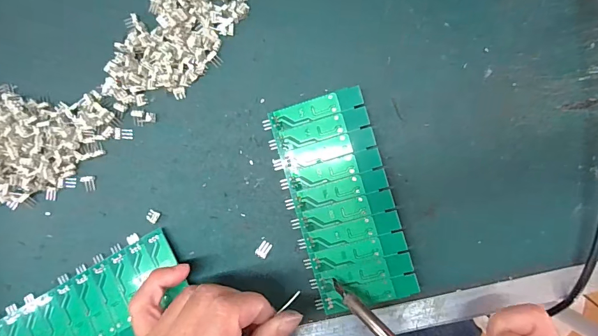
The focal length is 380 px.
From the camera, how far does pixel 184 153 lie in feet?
0.865

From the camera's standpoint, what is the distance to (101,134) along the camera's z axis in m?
0.262

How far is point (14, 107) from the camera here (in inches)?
10.14

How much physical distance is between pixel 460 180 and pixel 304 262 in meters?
0.120

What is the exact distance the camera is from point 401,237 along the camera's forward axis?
24.2 cm

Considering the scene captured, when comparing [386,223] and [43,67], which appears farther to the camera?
[43,67]

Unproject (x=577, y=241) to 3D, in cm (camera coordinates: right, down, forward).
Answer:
(18.5, 4.9, 24.8)

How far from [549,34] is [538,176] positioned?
96mm

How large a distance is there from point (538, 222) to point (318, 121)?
16.3 cm

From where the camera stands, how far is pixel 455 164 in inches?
10.04

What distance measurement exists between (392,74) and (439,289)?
5.80 inches

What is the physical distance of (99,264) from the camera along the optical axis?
258 mm

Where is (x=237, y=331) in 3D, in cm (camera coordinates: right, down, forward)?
(-3.0, 8.1, 18.7)

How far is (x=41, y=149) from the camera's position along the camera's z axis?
0.260m

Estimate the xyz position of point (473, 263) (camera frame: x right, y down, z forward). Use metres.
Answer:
(0.117, 0.064, 0.251)

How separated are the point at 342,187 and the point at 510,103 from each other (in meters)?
0.126

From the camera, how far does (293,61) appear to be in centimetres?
26.2

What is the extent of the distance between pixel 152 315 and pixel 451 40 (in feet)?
0.846

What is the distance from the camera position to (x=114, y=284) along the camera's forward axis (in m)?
0.257
